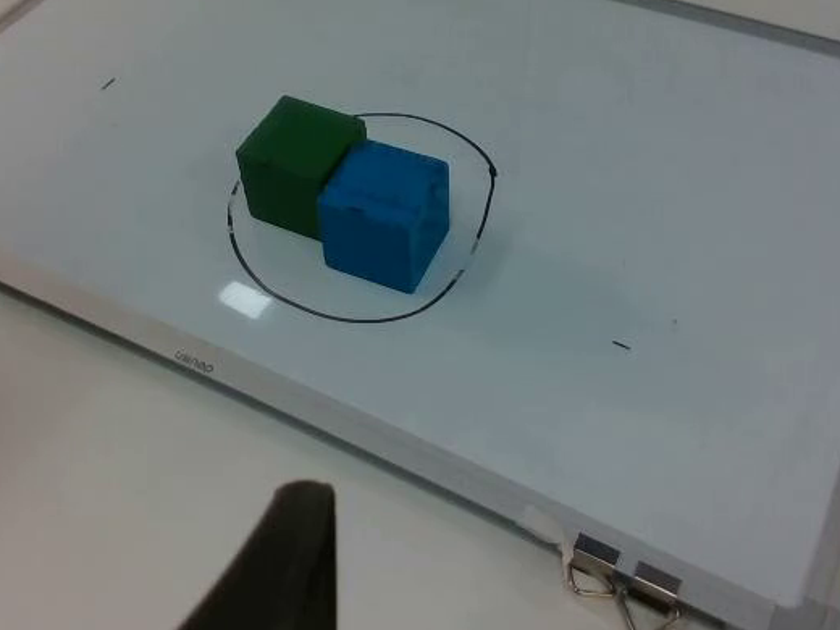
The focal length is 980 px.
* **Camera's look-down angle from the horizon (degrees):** 51 deg
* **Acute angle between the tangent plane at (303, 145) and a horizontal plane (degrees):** 1 deg
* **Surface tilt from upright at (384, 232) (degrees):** 1 deg
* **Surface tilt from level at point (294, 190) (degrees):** 88 deg
